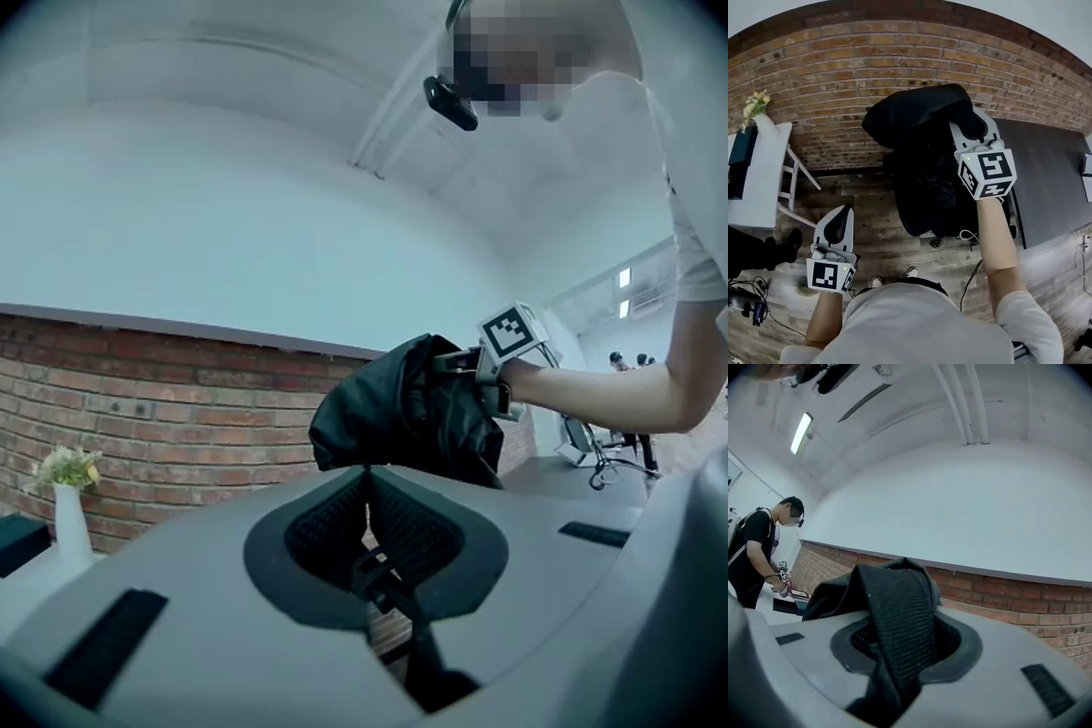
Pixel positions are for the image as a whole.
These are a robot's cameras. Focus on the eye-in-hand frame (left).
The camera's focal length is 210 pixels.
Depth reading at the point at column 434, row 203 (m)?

1.57

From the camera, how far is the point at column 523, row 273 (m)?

1.83

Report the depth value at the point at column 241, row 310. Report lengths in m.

0.55

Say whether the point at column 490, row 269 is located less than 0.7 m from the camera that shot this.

Nope

